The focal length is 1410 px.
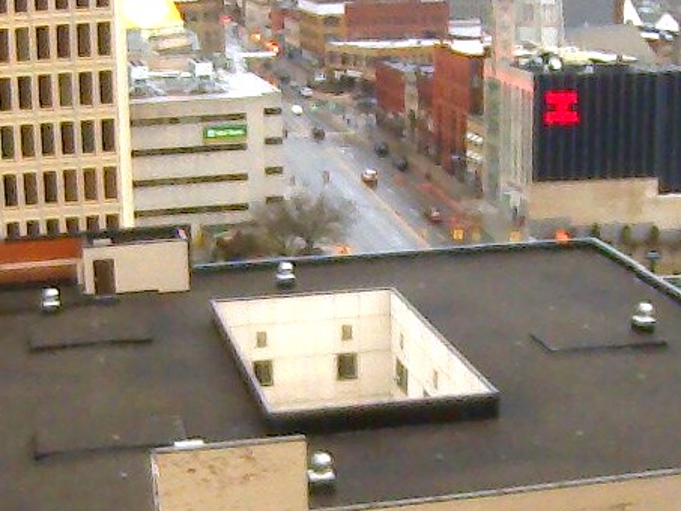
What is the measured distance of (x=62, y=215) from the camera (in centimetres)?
2387

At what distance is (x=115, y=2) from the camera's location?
23.2m

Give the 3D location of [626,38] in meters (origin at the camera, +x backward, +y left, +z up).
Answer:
(-35.21, -7.01, 5.33)

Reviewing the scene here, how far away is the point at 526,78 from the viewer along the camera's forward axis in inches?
1037

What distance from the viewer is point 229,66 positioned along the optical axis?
3148 cm

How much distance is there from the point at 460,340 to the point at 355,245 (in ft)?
46.4

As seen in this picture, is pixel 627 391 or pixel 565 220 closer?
pixel 627 391

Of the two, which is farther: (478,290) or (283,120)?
(283,120)

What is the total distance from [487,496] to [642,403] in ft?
6.32

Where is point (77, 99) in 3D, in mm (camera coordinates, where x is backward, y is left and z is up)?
(-23496, 4388, 2592)

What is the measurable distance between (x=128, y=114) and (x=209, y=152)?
78.2 inches

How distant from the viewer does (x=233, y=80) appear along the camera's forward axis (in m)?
28.2

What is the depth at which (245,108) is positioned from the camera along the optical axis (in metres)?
26.4

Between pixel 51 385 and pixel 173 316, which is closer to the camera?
pixel 51 385

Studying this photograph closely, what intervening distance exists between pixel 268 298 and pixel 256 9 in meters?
40.0

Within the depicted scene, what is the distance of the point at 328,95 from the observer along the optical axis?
37.8 m

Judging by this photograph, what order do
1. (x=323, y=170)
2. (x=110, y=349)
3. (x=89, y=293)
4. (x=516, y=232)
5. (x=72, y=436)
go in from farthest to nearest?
(x=323, y=170) > (x=516, y=232) > (x=89, y=293) > (x=110, y=349) > (x=72, y=436)

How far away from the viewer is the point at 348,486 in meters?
6.82

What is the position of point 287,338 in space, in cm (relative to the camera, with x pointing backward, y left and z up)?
(-1035, 39, -61)

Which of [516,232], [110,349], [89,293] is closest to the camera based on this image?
[110,349]

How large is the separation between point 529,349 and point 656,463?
2133 millimetres

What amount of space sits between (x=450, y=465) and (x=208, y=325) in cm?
333

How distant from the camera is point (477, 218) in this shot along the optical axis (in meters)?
26.7
